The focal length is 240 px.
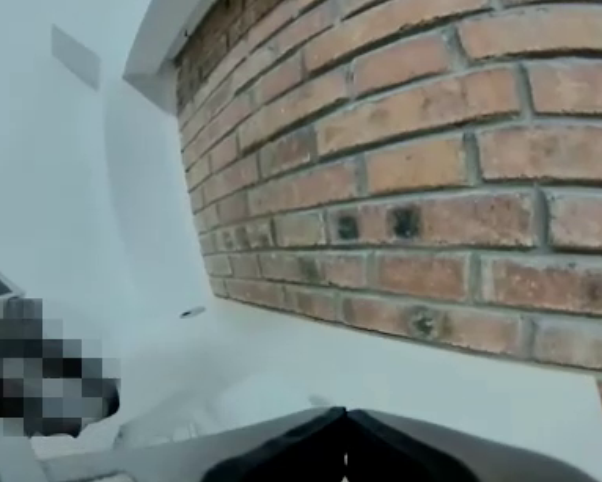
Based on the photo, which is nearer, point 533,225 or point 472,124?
point 533,225

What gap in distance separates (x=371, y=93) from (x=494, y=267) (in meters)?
0.231

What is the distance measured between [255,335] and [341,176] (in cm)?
28.3

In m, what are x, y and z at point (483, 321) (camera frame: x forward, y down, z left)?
(0.192, 0.077, -0.189)

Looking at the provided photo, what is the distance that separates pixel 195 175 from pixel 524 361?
740mm

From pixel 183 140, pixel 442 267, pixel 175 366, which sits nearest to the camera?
pixel 442 267

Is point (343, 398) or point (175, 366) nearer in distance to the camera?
point (343, 398)

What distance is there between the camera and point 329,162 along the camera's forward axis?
310 millimetres

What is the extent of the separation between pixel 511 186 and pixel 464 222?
56 mm

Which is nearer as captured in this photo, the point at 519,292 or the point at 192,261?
the point at 519,292

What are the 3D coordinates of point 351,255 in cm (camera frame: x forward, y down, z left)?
(30.7, 1.8, -6.6)

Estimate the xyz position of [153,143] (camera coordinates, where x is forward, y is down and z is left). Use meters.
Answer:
(0.623, -0.279, 0.410)

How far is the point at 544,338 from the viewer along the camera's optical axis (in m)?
0.144

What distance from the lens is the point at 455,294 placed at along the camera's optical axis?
21.3 cm

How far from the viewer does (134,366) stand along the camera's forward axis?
0.342 meters

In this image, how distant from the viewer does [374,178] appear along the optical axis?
0.872 feet

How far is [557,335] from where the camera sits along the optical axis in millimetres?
135

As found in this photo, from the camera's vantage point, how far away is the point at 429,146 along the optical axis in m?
0.216

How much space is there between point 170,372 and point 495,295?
43.8cm

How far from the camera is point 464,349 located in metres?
0.208

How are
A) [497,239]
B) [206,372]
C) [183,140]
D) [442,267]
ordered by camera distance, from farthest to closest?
[183,140] > [206,372] > [442,267] > [497,239]

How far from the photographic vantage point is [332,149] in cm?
30.3

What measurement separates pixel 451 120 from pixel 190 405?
0.414 m
